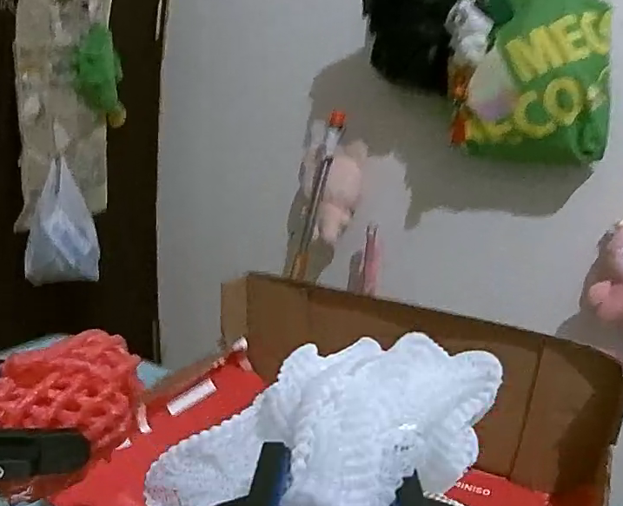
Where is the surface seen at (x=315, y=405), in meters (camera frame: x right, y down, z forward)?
(0.001, 0.034, 0.114)

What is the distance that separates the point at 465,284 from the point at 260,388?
836 millimetres

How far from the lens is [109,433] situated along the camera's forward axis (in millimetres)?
186

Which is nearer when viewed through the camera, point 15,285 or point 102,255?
point 15,285

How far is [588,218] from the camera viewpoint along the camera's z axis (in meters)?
1.058

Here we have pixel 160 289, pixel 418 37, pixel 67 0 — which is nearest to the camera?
pixel 418 37

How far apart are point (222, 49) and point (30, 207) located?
69.7 cm

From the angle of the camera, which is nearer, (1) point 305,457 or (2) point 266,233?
(1) point 305,457

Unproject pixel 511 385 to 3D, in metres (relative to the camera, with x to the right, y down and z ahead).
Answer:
(0.160, 0.104, 0.396)

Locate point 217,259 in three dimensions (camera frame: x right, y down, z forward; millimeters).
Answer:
(-286, 18, 1612)

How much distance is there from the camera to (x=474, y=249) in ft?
3.956

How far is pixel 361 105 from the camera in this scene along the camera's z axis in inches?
50.91

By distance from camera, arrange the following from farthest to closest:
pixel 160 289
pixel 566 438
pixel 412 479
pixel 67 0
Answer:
pixel 160 289, pixel 67 0, pixel 566 438, pixel 412 479

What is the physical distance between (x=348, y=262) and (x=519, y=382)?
3.256 ft

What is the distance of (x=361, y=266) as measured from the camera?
4.450ft

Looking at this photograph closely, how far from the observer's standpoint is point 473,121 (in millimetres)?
1020

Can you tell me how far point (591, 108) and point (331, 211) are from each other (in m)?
0.639

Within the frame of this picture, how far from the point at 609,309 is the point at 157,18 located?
4.932 ft

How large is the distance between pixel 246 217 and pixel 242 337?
3.430 ft

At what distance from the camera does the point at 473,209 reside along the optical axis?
1194 millimetres

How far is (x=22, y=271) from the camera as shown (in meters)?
1.280

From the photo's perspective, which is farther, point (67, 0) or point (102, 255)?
point (102, 255)

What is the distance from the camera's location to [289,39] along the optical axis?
1.364 metres
